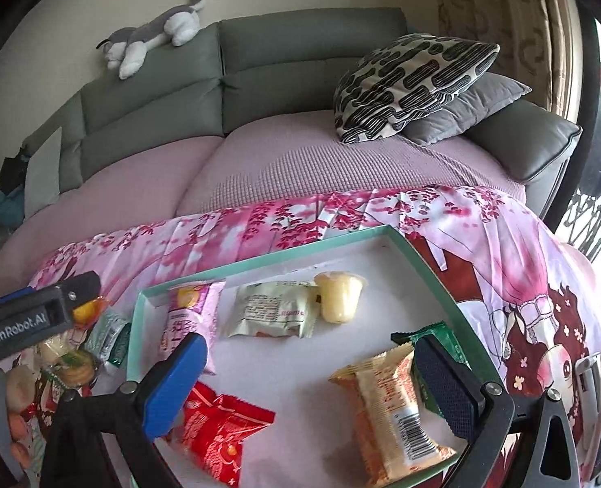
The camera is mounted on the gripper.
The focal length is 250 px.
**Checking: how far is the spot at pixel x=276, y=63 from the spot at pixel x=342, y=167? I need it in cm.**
67.3 centimeters

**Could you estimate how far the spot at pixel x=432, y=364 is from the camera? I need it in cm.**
8.0 centimeters

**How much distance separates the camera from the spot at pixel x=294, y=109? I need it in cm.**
79.4 centimeters

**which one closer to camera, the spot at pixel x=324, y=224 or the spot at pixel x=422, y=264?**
the spot at pixel x=422, y=264

